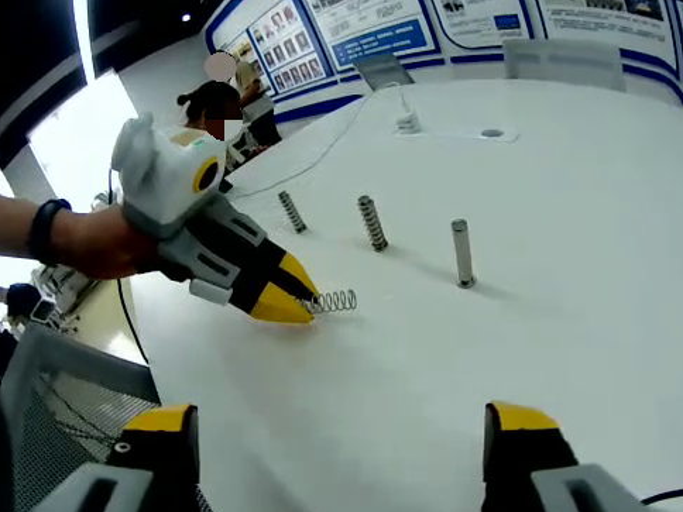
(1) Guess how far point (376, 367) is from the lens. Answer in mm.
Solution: 198 mm
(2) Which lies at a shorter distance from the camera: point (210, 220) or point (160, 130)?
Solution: point (160, 130)
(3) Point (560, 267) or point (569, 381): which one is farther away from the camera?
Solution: point (560, 267)
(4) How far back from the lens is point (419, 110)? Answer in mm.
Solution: 672 mm
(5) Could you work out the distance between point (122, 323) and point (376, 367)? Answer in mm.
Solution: 2746 mm
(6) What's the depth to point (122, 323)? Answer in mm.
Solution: 2051 mm
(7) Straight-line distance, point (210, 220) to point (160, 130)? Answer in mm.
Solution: 86 mm
